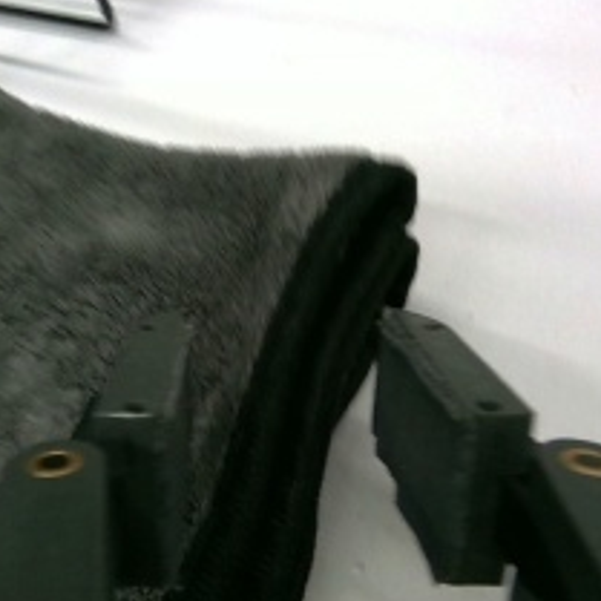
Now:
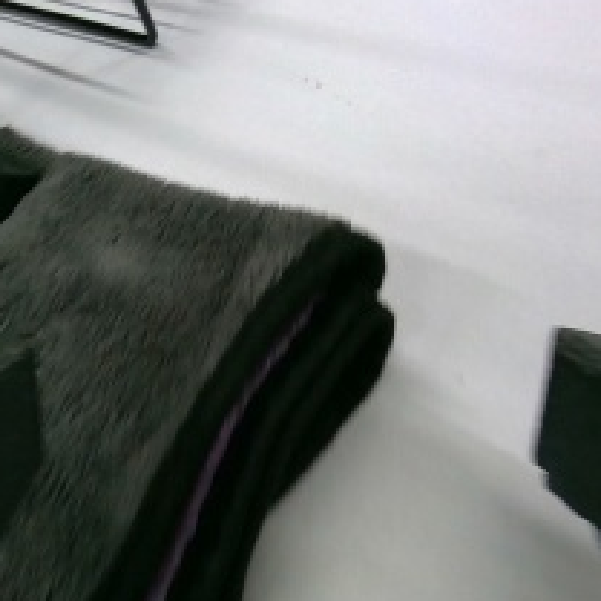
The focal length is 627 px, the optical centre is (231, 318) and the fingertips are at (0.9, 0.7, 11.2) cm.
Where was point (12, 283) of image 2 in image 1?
[17, 255]
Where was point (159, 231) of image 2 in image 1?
[167, 193]
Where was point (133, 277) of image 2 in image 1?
[151, 241]
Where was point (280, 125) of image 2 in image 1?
[256, 97]
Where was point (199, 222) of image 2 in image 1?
[212, 177]
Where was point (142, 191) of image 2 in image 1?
[138, 154]
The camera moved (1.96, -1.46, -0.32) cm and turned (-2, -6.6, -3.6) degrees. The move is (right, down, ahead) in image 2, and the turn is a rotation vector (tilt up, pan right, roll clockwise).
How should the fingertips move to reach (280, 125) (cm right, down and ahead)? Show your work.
Same point in image 1: (256, 97)
Lens distortion: small
Corrected for the turn = (256, 97) rotated by (2, 6.6, 3.6) degrees = (345, 73)
Disparity in x = 345 − 280 = 65 px
Pixels from centre = 345 − 231 = 114 px
Depth = (focal length × move right − pixels from centre × move ahead) ÷ disparity = (627 × 1.96 − 114 × (-0.32)) ÷ 65 = (1228.92 − (-36.48)) ÷ 65 = 1265.4 ÷ 65 = 19.5 cm
Right of the camera = (x − centre x) × depth ÷ focal length = (280 − 231) × 19.5 ÷ 627 = 1.5 cm
Down from the camera = (y − centre y) × depth ÷ focal length = (125 − 318) × 19.5 ÷ 627 = -6.0 cm
Offset = (right, down, depth) − fingertips = (1.5, -6.0, 19.5) − (0.9, 0.7, 11.2) = (0.6, -6.7, 8.3) cm
Would the fingertips close on that exact spot? no
